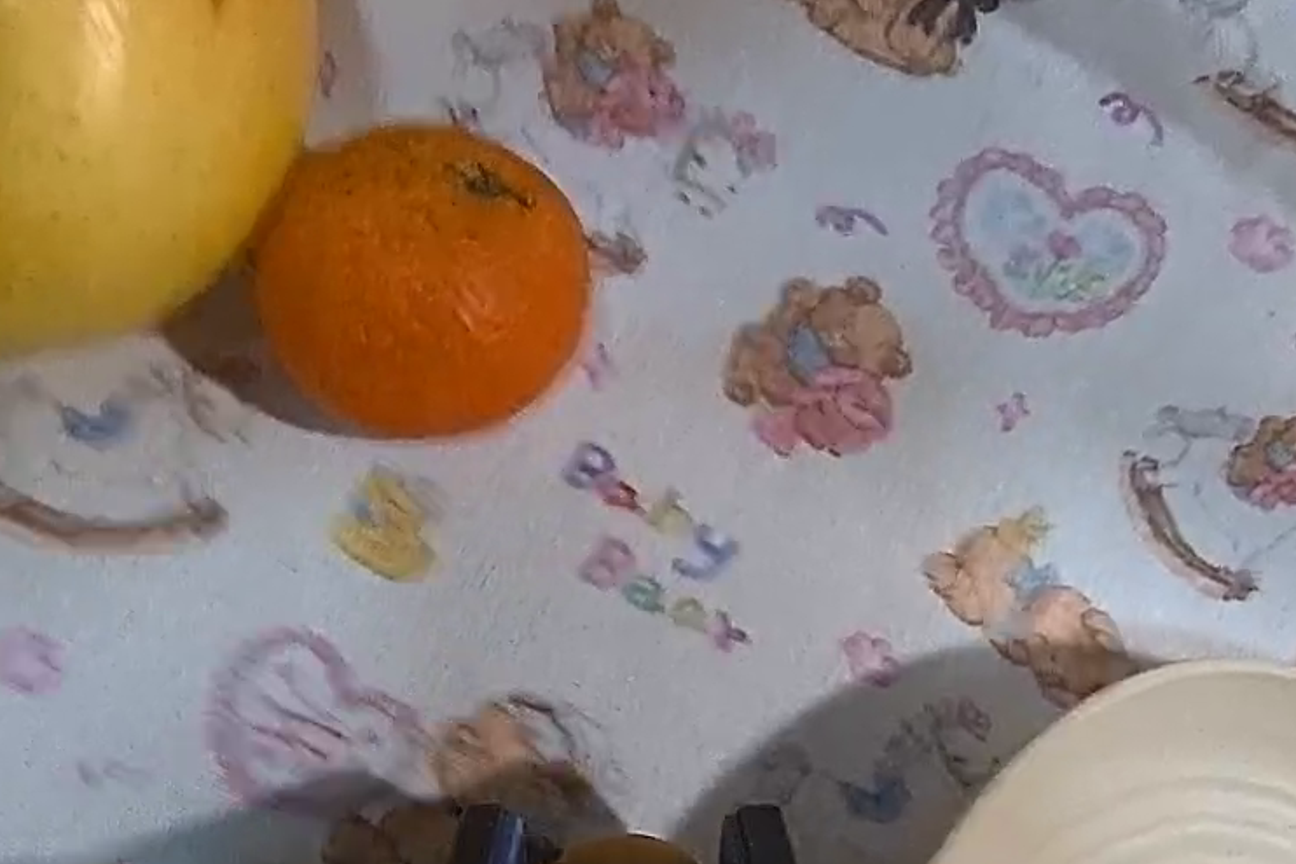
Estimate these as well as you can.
To move the mandarin at 421,267 farther from the frame's centre, would a right or left pan of the camera help?
right
If this photo were mirrored left to right, would the mandarin at 421,267 end up on the right half?
yes
